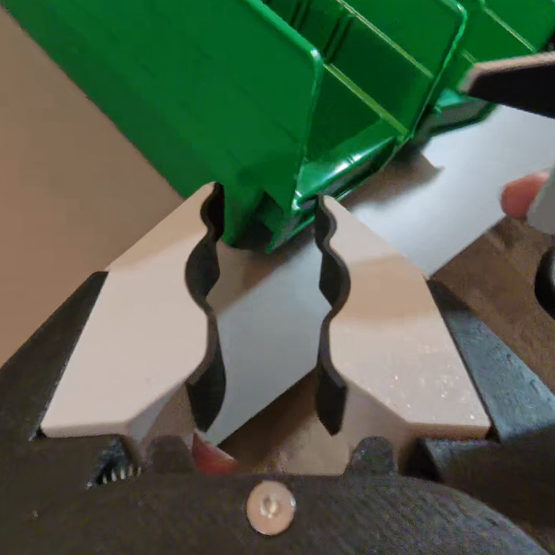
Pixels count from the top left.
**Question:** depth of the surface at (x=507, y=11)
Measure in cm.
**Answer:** approximately 23.8cm

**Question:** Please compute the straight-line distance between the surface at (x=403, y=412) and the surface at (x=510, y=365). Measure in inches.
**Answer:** approximately 0.9in

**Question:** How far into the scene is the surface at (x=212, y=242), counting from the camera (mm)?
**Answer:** approximately 105mm

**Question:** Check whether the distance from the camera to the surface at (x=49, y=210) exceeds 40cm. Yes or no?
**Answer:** no

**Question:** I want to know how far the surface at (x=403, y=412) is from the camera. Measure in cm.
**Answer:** approximately 6.8cm

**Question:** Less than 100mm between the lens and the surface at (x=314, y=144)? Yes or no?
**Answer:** no

